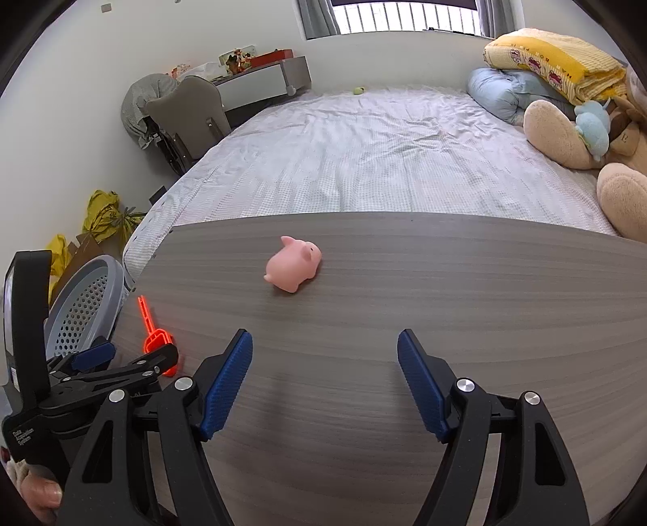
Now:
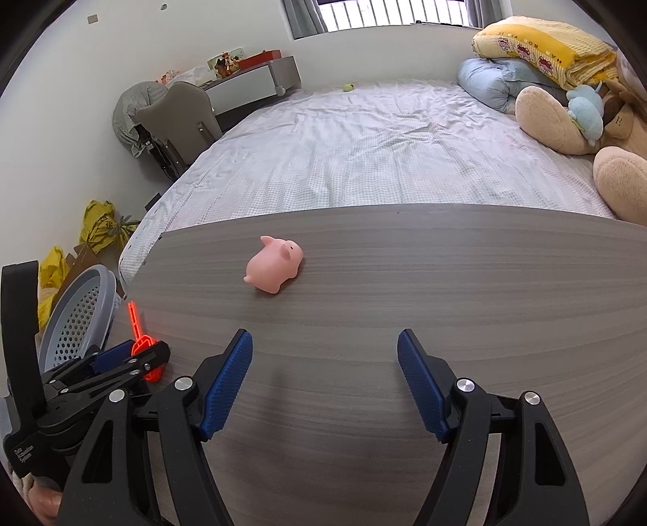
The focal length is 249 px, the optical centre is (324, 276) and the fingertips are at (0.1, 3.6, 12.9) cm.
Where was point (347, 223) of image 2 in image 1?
[362, 228]
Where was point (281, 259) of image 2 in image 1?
[301, 260]
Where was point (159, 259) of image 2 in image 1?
[169, 254]
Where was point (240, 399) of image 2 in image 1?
[247, 393]
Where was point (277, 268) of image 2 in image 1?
[297, 268]
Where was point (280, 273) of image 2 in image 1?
[300, 274]
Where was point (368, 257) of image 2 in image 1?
[382, 262]
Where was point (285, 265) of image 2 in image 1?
[305, 266]
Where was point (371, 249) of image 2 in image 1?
[384, 254]
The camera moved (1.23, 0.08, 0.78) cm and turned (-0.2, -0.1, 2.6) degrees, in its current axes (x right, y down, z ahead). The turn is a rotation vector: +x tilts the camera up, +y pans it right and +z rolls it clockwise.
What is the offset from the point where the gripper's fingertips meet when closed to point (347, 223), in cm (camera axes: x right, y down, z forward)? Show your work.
Match in image 1: (362, 228)
Lens distortion: small
With the camera's turn undone = (362, 228) rotated by (0.2, 0.1, -2.6) degrees = (360, 225)
Shift in x = 360 - 347 = 13 px
Pixels from centre = 360 - 324 = 36 px
Depth = (focal length × move right - pixels from centre × move ahead) / shift = (249 × 1.23 - 36 × 0.78) / 13 = (306.27 - 28.08) / 13 = 278.19 / 13 = 21.4 cm
Right of the camera = (x - centre x) × depth / focal length = (347 - 324) × 21.4 / 249 = 2.0 cm
Down from the camera = (y - centre y) × depth / focal length = (223 - 276) × 21.4 / 249 = -4.6 cm
Offset = (right, down, depth) - fingertips = (2.0, -4.6, 21.4) - (0.1, 3.6, 12.9) = (1.9, -8.2, 8.5) cm
Would closing now pinch that exact spot? no
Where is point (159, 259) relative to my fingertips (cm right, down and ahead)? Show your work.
Match in image 1: (169, 254)
Lens distortion: too large to triangulate
Estimated depth ≈ 27.4 cm
Right of the camera ≈ -21.5 cm
Down from the camera ≈ -2.1 cm
Offset = (right, down, depth) - fingertips = (-21.5, -2.1, 27.4) - (0.1, 3.6, 12.9) = (-21.6, -5.7, 14.5) cm
Would closing now pinch that exact spot? no
